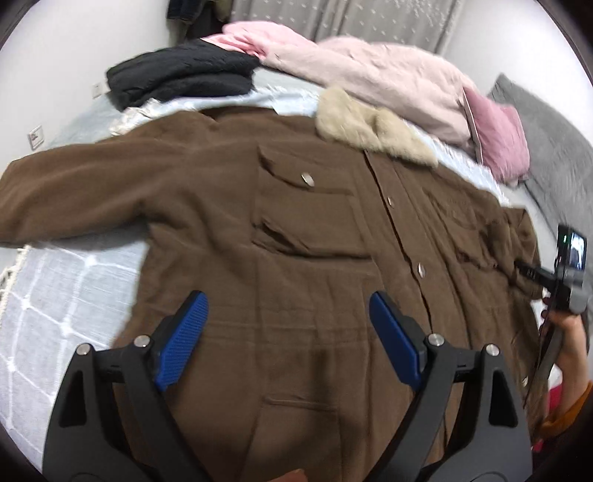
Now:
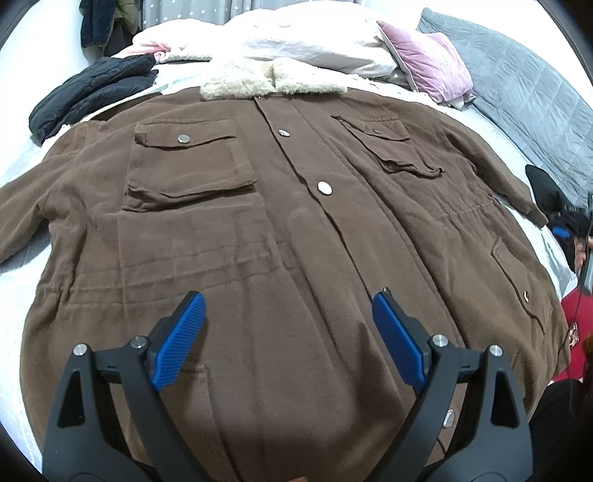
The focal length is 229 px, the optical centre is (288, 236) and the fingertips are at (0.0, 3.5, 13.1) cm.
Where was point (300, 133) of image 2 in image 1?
[402, 205]
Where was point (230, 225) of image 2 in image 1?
[359, 291]
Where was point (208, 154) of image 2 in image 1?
[333, 207]
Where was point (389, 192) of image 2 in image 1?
[460, 282]
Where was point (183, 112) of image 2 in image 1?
[304, 146]
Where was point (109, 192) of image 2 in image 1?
[238, 218]
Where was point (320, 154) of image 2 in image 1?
[417, 232]
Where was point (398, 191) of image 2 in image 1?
[465, 281]
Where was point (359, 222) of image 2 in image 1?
[440, 306]
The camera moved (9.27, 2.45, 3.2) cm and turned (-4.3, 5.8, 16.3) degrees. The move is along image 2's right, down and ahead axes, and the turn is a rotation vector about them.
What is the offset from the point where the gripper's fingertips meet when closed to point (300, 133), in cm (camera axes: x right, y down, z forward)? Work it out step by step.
In image 1: (402, 205)
Lens distortion: too large to triangulate
Estimated depth: about 25.2 cm
Right of the camera: about 1.5 cm
Down from the camera: about -12.2 cm
From the fingertips = (right, down, depth) - fingertips = (1.5, -12.2, 25.2) - (0.0, 3.5, 13.1) = (1.5, -15.7, 12.1) cm
Between the fingers? no
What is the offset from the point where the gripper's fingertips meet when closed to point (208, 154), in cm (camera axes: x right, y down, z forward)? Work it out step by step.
In image 1: (333, 207)
Lens distortion: too large to triangulate
Estimated depth: about 20.8 cm
Right of the camera: about -7.9 cm
Down from the camera: about -8.2 cm
From the fingertips = (right, down, depth) - fingertips = (-7.9, -8.2, 20.8) - (0.0, 3.5, 13.1) = (-7.9, -11.7, 7.7) cm
Between the fingers? no
